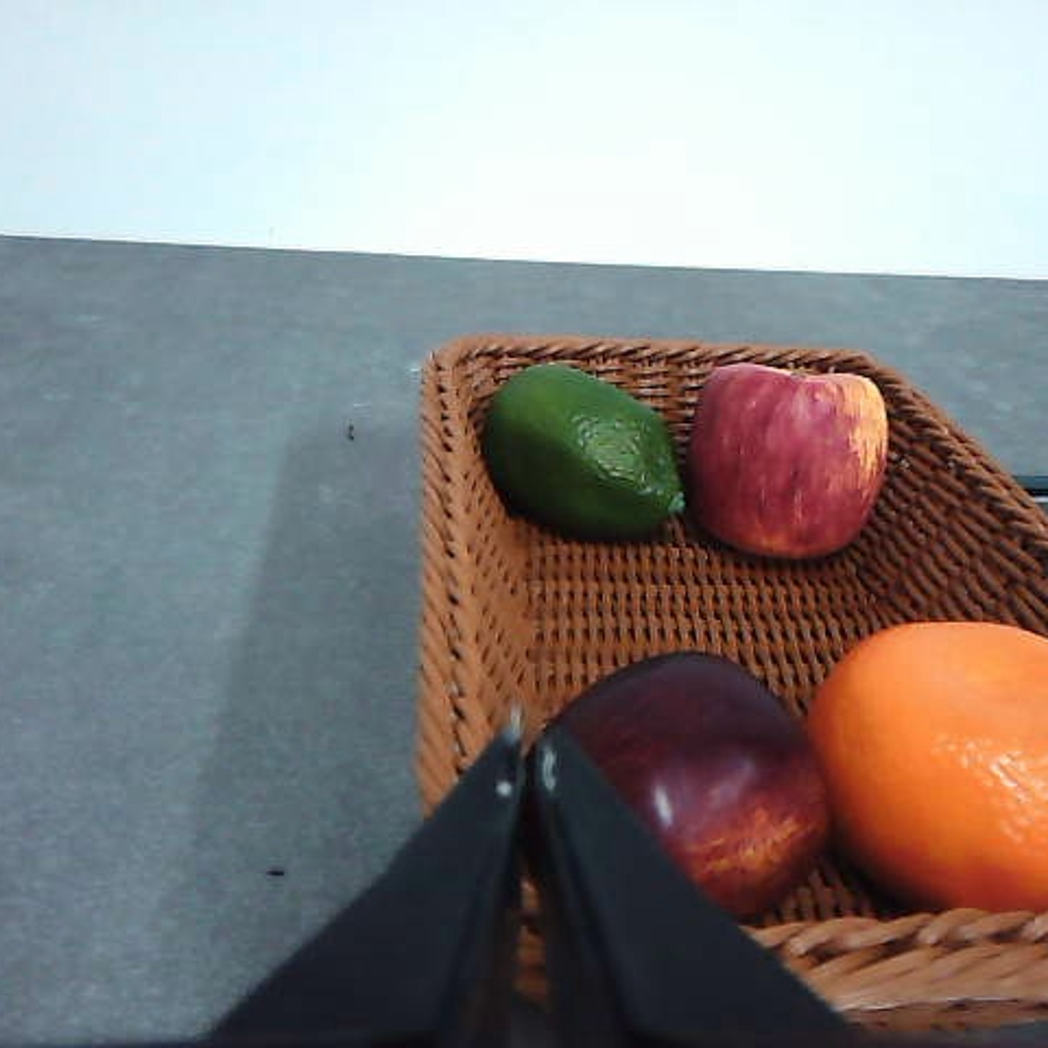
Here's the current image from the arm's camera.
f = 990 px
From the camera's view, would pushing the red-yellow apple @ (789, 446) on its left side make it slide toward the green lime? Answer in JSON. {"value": "no"}
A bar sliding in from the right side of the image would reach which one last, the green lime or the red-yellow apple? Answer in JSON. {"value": "the green lime"}
